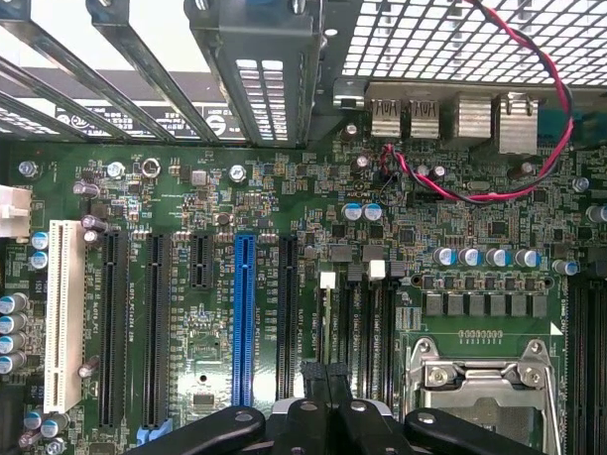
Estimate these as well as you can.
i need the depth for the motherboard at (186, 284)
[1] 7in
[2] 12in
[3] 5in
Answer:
1
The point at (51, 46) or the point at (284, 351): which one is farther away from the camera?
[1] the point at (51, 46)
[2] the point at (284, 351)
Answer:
2
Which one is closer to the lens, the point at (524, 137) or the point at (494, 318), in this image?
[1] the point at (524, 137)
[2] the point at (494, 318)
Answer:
1
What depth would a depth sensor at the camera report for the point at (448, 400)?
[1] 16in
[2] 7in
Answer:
2
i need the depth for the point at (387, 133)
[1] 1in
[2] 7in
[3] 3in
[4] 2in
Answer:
2
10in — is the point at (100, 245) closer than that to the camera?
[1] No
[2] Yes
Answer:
2
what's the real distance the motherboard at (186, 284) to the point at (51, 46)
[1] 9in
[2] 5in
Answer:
2
